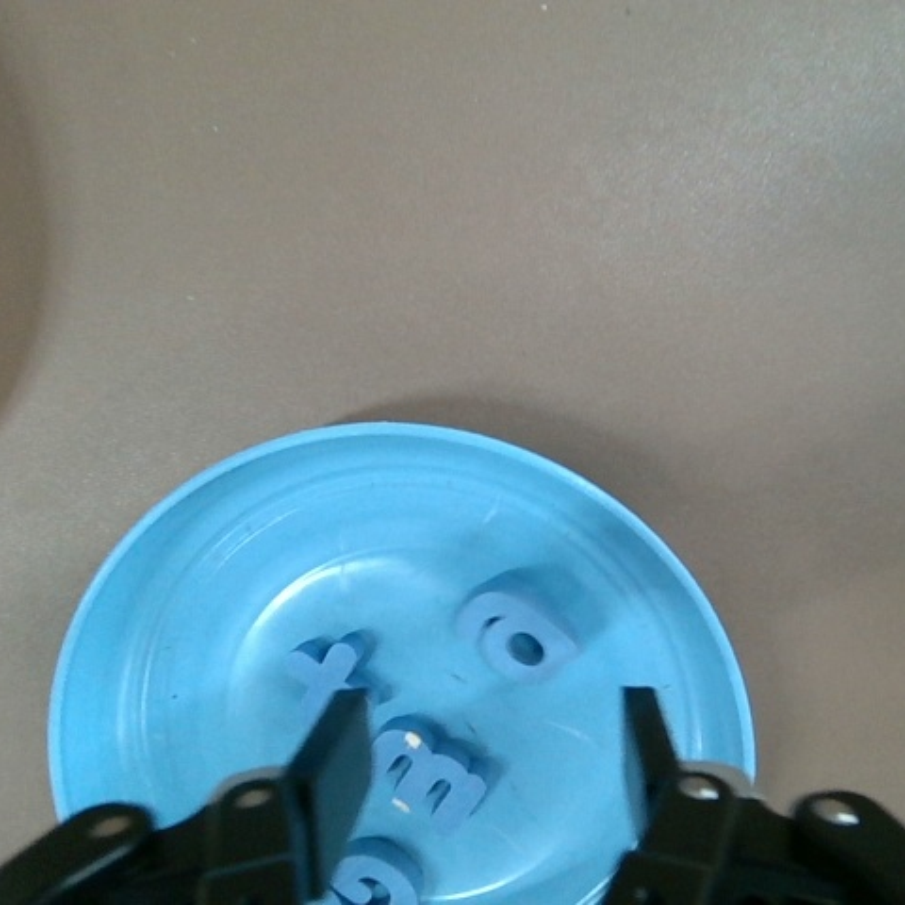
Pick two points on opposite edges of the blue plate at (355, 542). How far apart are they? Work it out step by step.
Physical size ≈ 18.5 cm
Opposite edges: (92, 584), (753, 738)
Apparent size = √((753 − 92)² + (738 − 584)²) = 679 px
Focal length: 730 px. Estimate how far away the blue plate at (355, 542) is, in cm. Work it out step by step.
Distance = focal length × physical size ÷ apparent size = 730 × 18.5 ÷ 679 = 19.9 cm
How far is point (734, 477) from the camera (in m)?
0.216
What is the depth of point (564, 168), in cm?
20.5
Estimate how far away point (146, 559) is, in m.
0.201
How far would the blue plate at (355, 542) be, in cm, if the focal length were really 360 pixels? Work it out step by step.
Distance = focal length × physical size ÷ apparent size = 360 × 18.5 ÷ 679 = 9.8 cm
